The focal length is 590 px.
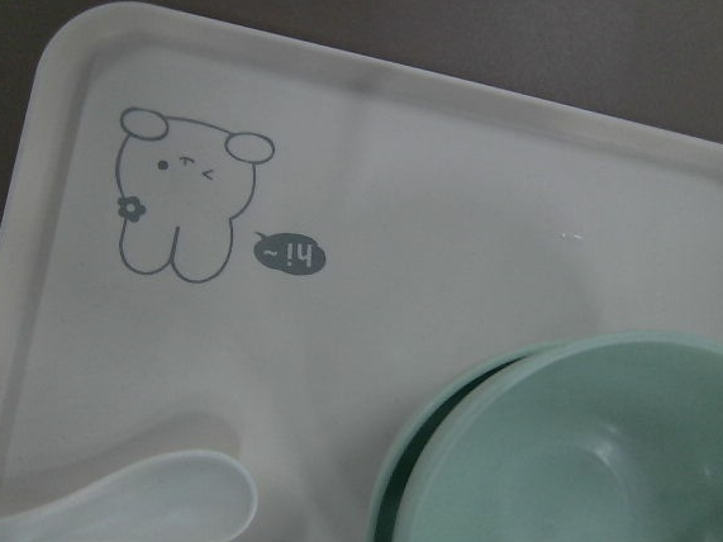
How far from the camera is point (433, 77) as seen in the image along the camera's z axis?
236 mm

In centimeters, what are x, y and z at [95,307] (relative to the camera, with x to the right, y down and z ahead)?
(-10.1, 1.4, 22.2)

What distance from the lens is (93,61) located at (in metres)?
0.222

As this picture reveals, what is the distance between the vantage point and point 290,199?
9.13 inches

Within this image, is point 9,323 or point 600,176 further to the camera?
point 600,176

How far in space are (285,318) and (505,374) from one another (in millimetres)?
89

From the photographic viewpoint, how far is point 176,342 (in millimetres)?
225

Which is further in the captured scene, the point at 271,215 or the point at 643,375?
the point at 271,215

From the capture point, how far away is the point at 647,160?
0.821ft

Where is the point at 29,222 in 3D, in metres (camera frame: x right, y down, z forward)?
(-0.123, -0.018, 0.216)

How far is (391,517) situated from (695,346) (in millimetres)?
115

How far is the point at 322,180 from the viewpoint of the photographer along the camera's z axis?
0.767 ft

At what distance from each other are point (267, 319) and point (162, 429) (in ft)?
0.189

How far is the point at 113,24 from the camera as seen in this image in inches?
8.68

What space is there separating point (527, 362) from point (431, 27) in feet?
0.465

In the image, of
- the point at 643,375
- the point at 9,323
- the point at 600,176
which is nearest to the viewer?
the point at 643,375

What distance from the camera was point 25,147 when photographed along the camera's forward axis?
0.701ft

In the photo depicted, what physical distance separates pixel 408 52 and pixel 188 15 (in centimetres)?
8.7

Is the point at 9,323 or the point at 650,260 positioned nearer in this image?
the point at 9,323

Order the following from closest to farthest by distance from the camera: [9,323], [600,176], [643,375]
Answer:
[643,375] → [9,323] → [600,176]

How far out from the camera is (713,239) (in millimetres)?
253

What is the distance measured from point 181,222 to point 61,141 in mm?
53

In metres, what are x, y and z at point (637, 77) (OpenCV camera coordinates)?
(0.117, -0.082, 0.252)
